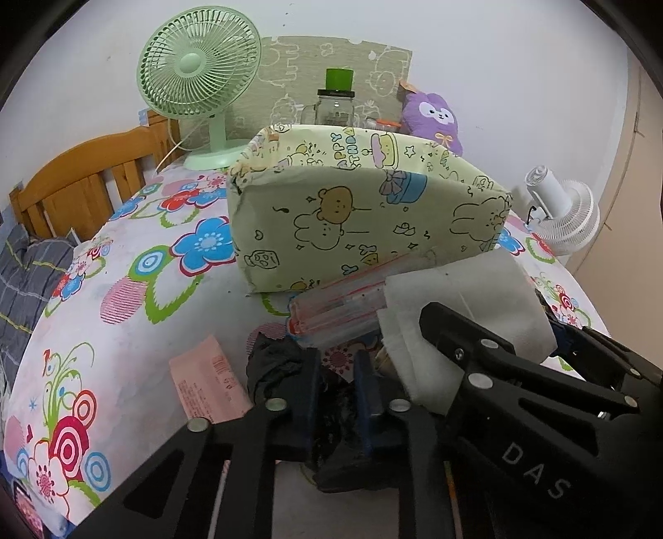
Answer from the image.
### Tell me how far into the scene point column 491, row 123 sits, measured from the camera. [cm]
~51.2 cm

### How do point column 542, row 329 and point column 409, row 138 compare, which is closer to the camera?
Point column 542, row 329

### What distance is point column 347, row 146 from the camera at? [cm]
~24.3 cm

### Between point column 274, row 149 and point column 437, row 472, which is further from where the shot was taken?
Point column 274, row 149

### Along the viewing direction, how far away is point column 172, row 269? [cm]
~20.4 cm

